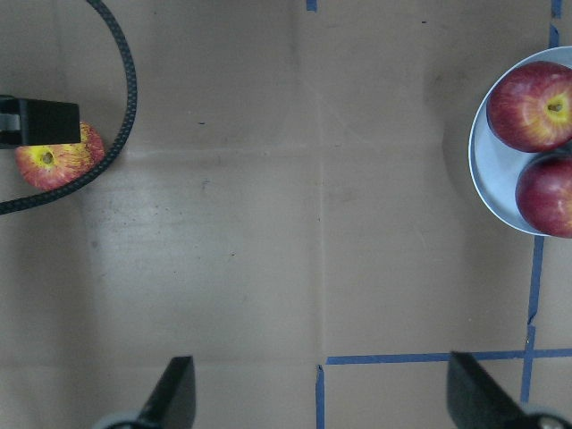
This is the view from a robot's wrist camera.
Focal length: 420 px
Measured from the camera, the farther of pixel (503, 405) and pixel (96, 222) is pixel (96, 222).
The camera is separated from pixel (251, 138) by 418mm.
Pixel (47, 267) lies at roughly 443mm from the camera.
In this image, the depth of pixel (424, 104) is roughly 410mm.
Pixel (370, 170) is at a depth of 423mm.
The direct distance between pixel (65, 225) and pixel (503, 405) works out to 437mm.
